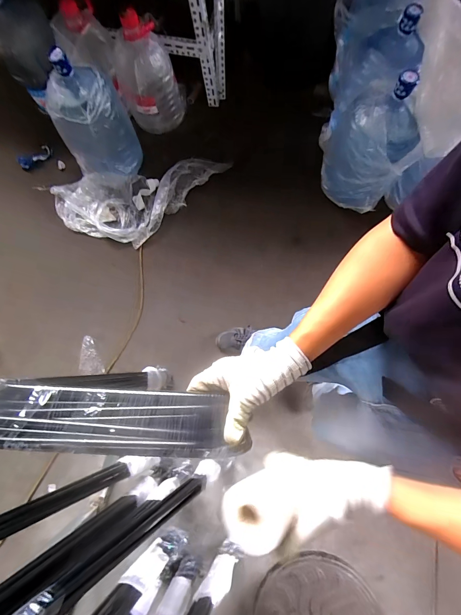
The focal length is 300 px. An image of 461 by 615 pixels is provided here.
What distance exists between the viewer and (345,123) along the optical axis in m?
1.027

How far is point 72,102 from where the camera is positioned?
1.019 metres

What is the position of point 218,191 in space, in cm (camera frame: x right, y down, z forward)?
(-5.8, -57.3, 146.1)

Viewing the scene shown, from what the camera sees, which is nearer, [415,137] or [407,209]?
[407,209]

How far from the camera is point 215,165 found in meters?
1.395

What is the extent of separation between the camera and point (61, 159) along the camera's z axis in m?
1.438

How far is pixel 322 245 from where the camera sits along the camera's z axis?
143.8 centimetres

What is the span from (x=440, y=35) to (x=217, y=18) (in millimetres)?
869

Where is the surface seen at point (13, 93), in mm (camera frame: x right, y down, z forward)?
(-945, -931, 1286)

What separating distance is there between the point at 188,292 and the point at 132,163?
64.6 centimetres

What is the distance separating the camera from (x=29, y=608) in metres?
0.349

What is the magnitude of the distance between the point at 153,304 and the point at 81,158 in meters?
0.716

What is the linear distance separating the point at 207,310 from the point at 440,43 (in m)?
1.242

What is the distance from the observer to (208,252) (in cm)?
137.0

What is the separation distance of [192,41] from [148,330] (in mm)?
1216

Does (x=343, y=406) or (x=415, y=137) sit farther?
(x=415, y=137)

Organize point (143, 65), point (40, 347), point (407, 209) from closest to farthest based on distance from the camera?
1. point (407, 209)
2. point (143, 65)
3. point (40, 347)

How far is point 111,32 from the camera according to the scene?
1.215 meters

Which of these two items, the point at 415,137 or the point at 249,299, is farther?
the point at 249,299

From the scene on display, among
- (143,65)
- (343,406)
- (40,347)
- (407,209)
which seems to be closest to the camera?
(407,209)

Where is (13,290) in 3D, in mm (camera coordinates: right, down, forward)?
(-918, -71, 1250)

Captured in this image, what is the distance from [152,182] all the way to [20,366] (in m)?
0.970

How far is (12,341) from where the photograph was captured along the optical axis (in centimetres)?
123.1
